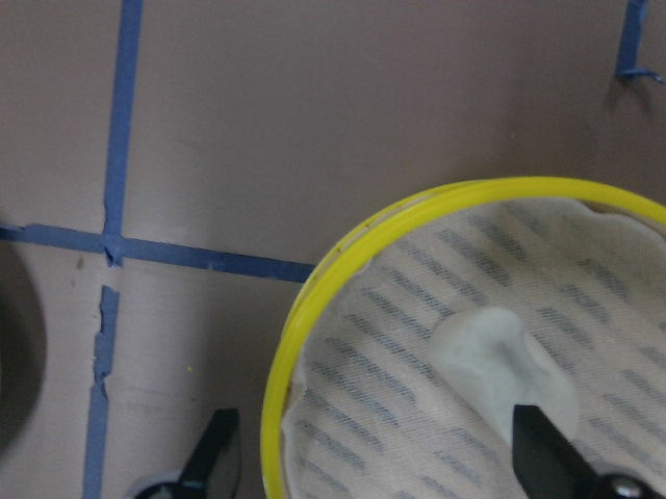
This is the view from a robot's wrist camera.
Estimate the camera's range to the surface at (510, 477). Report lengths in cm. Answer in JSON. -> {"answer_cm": 22.9}
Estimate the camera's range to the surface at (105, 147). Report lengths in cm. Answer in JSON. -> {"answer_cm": 23.9}
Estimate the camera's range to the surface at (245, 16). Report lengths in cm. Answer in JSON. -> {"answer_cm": 23.5}
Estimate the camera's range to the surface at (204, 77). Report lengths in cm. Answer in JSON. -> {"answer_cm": 23.7}
